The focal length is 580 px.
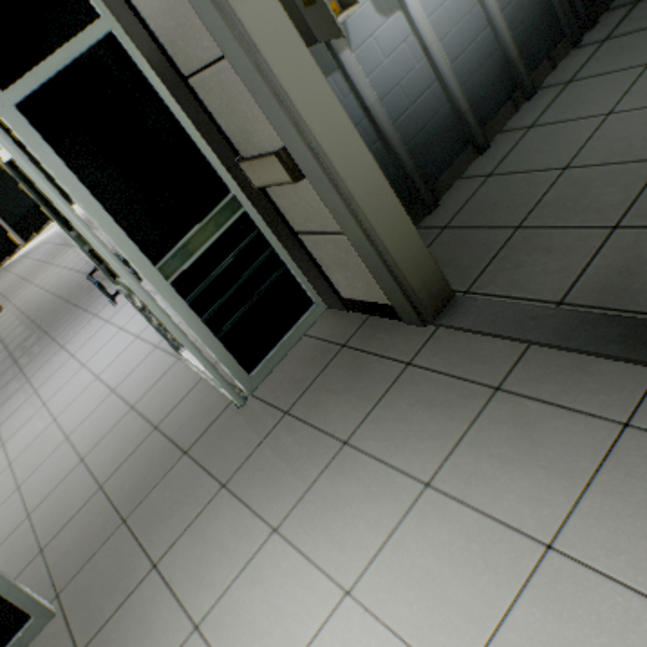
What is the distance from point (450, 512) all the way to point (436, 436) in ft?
1.18

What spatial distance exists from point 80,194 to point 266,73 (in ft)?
3.62

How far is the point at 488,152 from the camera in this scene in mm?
4035

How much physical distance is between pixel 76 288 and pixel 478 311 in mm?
6401

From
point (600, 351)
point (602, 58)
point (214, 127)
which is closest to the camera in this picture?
point (600, 351)

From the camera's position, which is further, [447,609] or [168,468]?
[168,468]

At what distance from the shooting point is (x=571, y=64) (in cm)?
433

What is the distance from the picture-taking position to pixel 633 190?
117 inches

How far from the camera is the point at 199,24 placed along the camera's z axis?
232 cm

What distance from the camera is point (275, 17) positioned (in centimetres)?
223

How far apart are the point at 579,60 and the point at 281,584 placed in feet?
13.2

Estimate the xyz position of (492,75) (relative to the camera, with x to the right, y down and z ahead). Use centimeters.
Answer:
(112, -171, 408)

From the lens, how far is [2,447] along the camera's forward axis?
16.2 feet

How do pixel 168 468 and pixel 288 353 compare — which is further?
pixel 288 353

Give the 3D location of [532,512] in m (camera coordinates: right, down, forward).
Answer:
(0.66, 0.62, 2.05)

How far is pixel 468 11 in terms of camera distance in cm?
387

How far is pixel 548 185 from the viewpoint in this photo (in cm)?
338

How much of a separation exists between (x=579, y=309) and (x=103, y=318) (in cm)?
487

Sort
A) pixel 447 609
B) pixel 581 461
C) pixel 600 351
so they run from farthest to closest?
pixel 600 351 → pixel 581 461 → pixel 447 609

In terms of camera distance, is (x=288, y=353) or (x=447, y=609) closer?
(x=447, y=609)

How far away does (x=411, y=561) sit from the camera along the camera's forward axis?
84.3 inches

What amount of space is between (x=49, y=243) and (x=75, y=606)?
10.9m

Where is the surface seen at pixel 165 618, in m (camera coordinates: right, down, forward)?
(-0.71, 1.29, 2.51)
